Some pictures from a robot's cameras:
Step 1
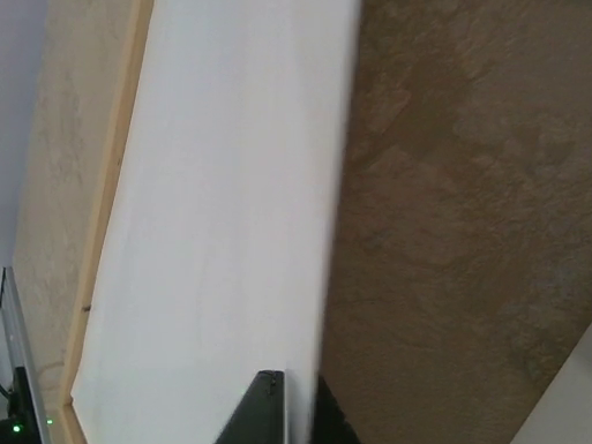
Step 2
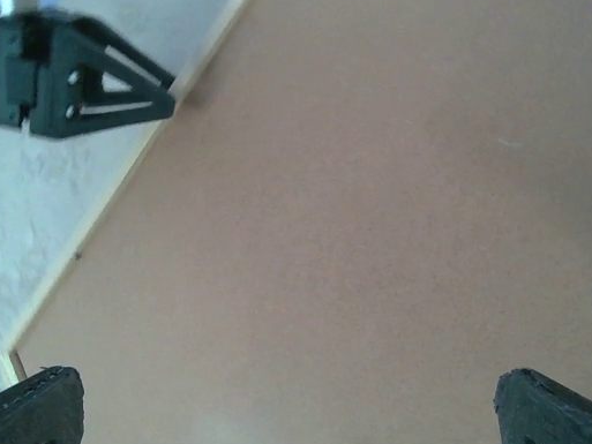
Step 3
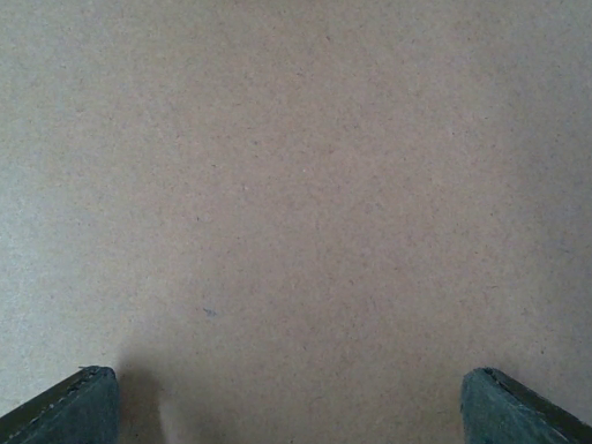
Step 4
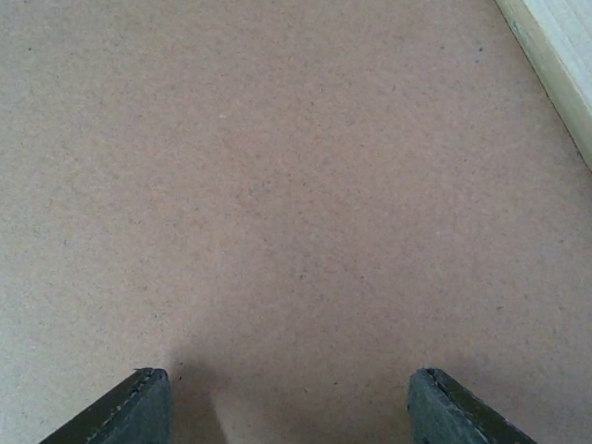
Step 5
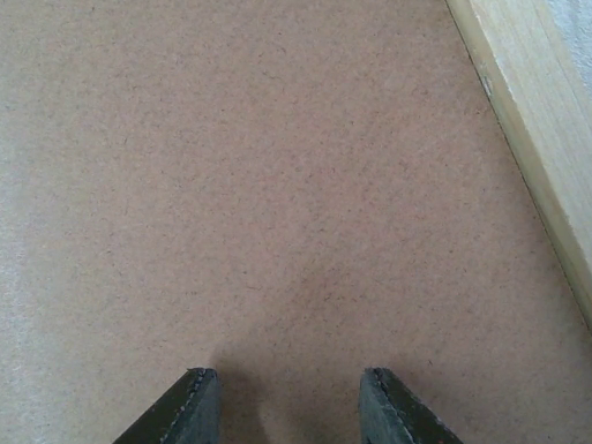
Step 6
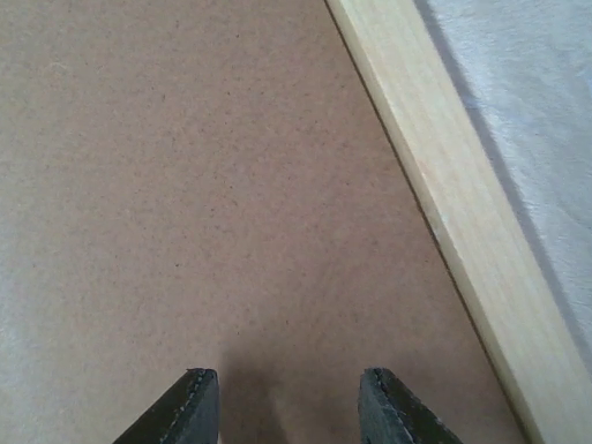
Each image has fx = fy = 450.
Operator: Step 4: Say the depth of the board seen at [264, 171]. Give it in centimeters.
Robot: roughly 11 cm
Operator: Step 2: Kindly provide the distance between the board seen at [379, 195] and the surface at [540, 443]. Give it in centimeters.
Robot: roughly 17 cm
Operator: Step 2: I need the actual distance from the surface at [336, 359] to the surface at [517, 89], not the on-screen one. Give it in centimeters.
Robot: roughly 16 cm
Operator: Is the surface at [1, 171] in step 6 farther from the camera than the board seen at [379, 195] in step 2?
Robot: no
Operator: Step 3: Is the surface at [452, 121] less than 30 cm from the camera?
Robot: yes
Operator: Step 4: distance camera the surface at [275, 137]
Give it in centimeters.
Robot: roughly 12 cm
